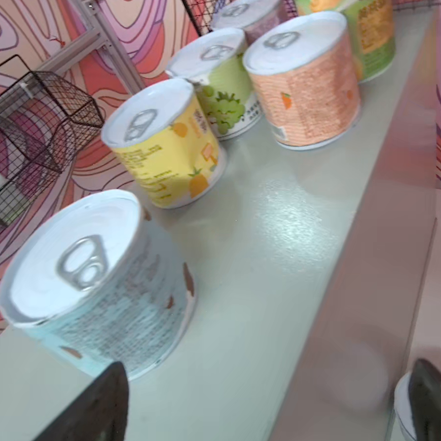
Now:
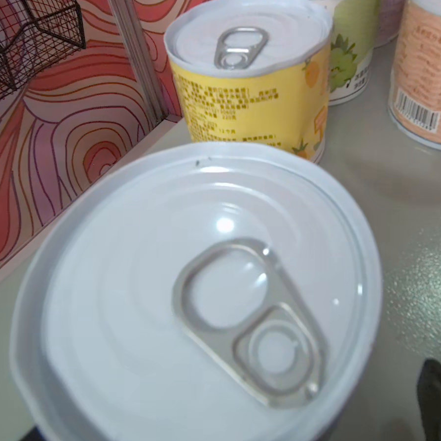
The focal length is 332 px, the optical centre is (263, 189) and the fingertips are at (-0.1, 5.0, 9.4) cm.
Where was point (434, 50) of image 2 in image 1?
[260, 92]
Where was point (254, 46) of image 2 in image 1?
[148, 121]
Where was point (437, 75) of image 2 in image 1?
[269, 105]
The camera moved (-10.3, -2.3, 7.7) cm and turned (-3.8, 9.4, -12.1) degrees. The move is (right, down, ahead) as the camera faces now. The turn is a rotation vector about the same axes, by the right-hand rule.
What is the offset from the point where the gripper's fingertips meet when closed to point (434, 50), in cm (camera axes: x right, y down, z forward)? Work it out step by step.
Same point in image 1: (260, 92)
Lens distortion: small
Corrected for the turn = (260, 92) rotated by (3.8, -9.4, 12.1) degrees = (228, 62)
Disparity in x = 228 - 434 = -206 px
Pixels from centre = 228 - 263 = -35 px
Depth = (focal length × move right - pixels from centre × move ahead) / disparity = (332 × (-10.3) - (-35) × 7.7) / (-206) = (-3419.6 - (-269.5)) / (-206) = -3150.1 / (-206) = 15.3 cm
Right of the camera ≈ 8.0 cm
Down from the camera ≈ -6.0 cm
Offset = (right, down, depth) - fingertips = (8.0, -6.0, 15.3) - (-0.1, 5.0, 9.4) = (8.1, -11.0, 5.9) cm
Between the fingers? no
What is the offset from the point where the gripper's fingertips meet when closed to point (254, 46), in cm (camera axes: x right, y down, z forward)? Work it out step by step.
Same point in image 1: (148, 121)
Lens distortion: small
Corrected for the turn = (148, 121) rotated by (3.8, -9.4, 12.1) degrees = (102, 61)
Disparity in x = 102 - 254 = -152 px
Pixels from centre = 102 - 263 = -161 px
Depth = (focal length × move right - pixels from centre × move ahead) / disparity = (332 × (-10.3) - (-161) × 7.7) / (-152) = (-3419.6 - (-1239.7)) / (-152) = -2179.9 / (-152) = 14.3 cm
Right of the camera ≈ -0.4 cm
Down from the camera ≈ -5.8 cm
Offset = (right, down, depth) - fingertips = (-0.4, -5.8, 14.3) - (-0.1, 5.0, 9.4) = (-0.3, -10.8, 4.9) cm
Between the fingers? no
